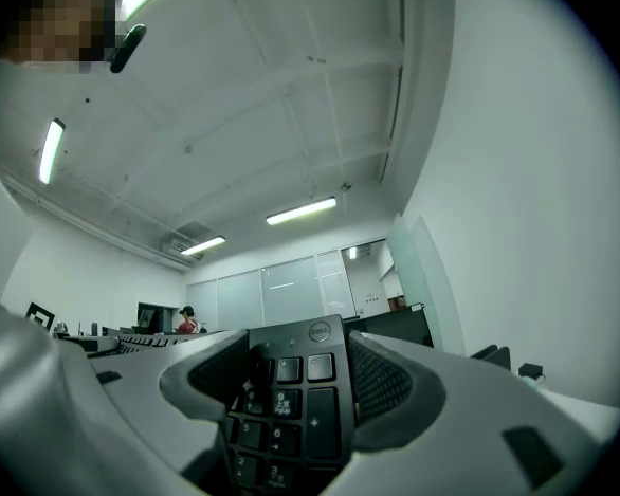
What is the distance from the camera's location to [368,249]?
120.64 inches

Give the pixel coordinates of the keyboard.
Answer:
(291, 403)

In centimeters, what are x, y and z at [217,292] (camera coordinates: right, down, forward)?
(-206.3, 99.0, 315.4)

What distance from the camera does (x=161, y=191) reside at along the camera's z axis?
83.14 inches

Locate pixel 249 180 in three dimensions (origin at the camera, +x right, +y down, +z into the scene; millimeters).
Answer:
(-1070, -1220, 2614)

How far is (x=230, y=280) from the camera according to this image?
10.497ft

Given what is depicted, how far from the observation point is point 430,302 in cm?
171.3

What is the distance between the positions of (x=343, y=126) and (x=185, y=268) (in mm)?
4650

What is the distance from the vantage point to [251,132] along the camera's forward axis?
1853mm

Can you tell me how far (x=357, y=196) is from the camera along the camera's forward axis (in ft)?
10.714

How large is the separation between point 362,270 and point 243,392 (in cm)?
313.5

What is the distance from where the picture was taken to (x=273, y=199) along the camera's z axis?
317.5 cm

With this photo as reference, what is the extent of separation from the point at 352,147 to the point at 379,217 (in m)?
1.372

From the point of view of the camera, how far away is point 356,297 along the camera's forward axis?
9.195ft

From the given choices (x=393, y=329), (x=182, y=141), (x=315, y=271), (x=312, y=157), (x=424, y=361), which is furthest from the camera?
(x=315, y=271)

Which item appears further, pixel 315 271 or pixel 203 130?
pixel 315 271

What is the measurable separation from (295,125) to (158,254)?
12.531 feet

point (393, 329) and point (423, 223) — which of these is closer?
point (393, 329)
